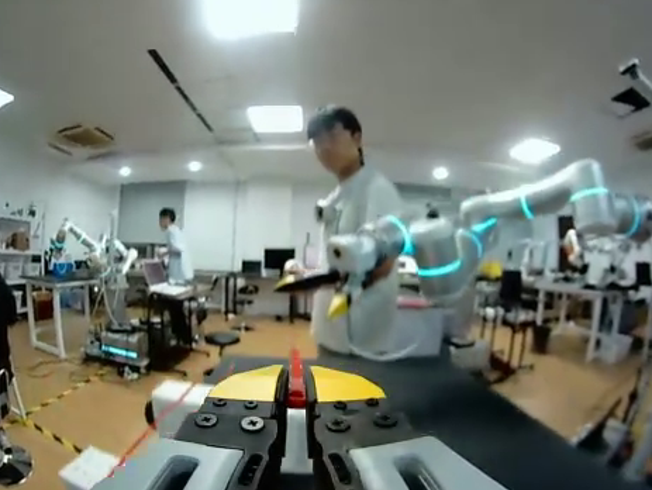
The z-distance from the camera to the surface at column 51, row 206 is 3.30 m.
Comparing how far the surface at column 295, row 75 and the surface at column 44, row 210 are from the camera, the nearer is the surface at column 295, row 75.
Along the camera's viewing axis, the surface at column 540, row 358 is 2.44 m out.
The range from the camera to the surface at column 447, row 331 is 2.44 m.
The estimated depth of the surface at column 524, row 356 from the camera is 2.58 m.
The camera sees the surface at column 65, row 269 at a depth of 2.29 m.
